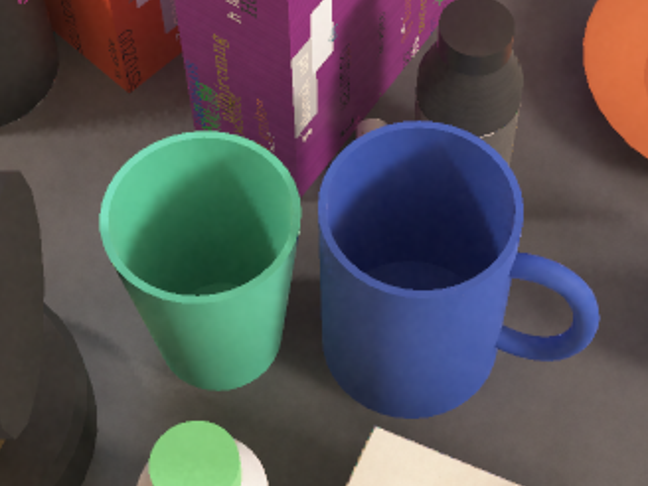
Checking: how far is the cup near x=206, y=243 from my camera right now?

0.619 m

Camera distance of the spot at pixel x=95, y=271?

0.651 m

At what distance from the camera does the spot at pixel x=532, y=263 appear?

0.542 m

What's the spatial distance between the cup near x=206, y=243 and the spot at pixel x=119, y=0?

0.114 m

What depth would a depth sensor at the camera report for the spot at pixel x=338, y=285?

0.544 m

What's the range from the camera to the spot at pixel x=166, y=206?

0.589 m

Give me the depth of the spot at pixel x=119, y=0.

0.641 m

